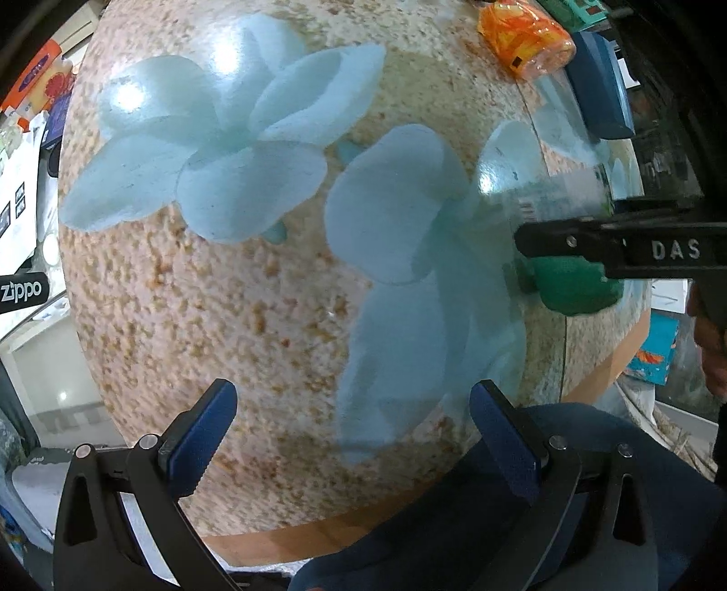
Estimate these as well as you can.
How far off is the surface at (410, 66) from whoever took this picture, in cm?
~12.3cm.
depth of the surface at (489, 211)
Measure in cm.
~14.8cm.
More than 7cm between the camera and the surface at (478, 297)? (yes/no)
Yes.
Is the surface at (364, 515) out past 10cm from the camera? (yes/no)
Yes.
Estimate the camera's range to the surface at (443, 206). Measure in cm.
~13.9cm.
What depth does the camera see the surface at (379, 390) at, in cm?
~14.2cm.
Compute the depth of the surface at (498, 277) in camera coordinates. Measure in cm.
~15.5cm.
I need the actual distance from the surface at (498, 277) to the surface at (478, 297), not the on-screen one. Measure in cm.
~2.0cm.
